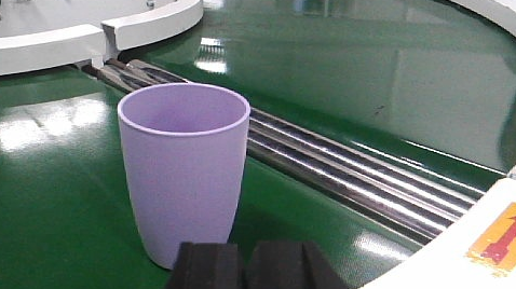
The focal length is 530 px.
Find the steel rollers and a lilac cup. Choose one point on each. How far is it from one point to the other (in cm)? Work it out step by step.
Steel rollers: at (352, 168), depth ≈ 45.8 cm
Lilac cup: at (185, 170), depth ≈ 28.3 cm
Difference in the image plane ≈ 12.6 cm
Depth difference = 45.8 - 28.3 = 17.5 cm
Total distance = √(difference in the image plane² + depth difference²) = √(12.6² + 17.5²) = 21.6 cm
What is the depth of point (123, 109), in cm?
30.8
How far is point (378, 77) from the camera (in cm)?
65.4
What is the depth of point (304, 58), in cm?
71.5
